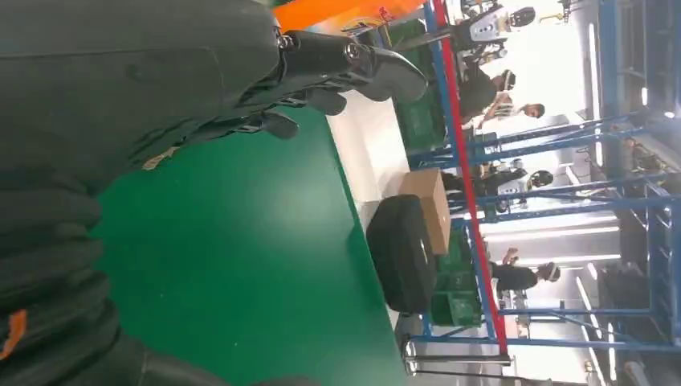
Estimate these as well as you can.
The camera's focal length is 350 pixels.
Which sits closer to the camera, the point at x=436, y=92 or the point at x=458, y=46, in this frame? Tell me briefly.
Should be the point at x=436, y=92.
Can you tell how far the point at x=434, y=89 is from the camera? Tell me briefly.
2.1 metres or so.
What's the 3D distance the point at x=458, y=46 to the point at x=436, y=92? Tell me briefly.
Looks like 1.3 metres.
